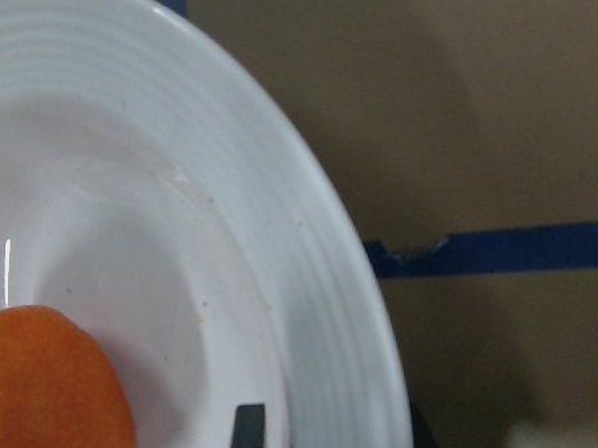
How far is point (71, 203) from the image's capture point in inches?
7.60

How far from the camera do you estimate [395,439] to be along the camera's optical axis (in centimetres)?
11.6

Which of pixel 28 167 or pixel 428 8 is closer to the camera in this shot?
pixel 428 8

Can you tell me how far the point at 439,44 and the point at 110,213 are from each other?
10.8cm

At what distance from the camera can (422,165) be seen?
0.479 ft

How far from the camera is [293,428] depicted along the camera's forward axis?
4.87 inches

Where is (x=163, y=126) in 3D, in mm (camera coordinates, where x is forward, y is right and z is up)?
(142, -31, 23)

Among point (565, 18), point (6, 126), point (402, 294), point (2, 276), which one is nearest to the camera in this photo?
point (565, 18)

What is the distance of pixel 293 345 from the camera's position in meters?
0.124

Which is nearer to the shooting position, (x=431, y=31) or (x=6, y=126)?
(x=431, y=31)

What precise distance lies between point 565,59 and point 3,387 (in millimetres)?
152

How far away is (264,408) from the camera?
0.472ft

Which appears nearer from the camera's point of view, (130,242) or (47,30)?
(47,30)

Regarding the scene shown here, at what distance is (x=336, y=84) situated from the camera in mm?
154

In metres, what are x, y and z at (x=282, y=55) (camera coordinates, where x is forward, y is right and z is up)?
(0.160, -0.004, 0.044)

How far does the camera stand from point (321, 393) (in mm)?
122

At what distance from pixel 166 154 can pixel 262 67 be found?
0.038 meters

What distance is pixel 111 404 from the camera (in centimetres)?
18.3

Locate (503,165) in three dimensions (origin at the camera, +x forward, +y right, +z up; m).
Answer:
(0.138, 0.045, 0.013)

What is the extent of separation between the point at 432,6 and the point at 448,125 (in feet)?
0.089

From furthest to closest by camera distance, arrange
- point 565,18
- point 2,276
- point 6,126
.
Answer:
point 2,276 > point 6,126 > point 565,18

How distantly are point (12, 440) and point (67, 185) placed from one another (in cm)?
7.6
